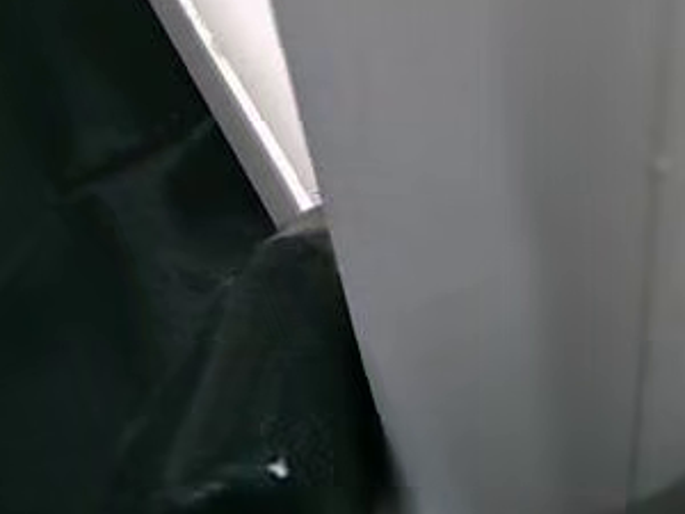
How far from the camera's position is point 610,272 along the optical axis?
53mm

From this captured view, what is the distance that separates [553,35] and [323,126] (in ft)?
0.05

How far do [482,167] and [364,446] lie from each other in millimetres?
25

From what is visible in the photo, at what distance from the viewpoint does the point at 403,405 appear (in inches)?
2.57

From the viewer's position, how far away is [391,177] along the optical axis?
0.181ft

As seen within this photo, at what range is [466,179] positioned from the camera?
0.05 m

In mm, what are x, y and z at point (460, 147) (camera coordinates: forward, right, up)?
(52, 7, 6)

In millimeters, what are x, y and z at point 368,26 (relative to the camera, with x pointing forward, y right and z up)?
(53, 2, 13)

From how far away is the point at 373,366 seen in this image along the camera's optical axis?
0.07 meters

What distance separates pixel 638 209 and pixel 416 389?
0.02 meters

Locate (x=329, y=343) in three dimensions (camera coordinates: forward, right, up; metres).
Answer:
(0.064, -0.001, -0.006)

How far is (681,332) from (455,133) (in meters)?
0.02

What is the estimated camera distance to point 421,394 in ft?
0.21

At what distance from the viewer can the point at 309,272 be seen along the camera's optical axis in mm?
68

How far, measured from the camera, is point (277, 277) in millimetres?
68

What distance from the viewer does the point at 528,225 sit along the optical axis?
0.05 metres
